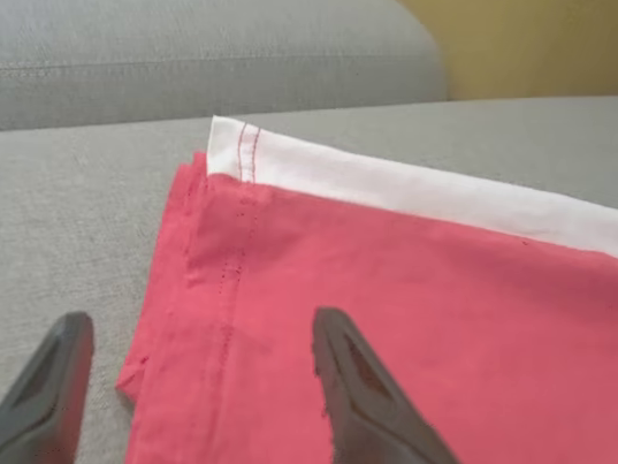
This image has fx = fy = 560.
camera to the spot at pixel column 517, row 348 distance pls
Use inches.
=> 7.5 in
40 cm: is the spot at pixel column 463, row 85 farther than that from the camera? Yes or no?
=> Yes
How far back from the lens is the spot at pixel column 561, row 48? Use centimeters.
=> 59.9 cm
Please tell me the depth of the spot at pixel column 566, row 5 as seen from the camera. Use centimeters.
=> 57.7 cm
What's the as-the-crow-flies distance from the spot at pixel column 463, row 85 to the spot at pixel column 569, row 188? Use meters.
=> 0.366 m
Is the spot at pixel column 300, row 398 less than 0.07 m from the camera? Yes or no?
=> No
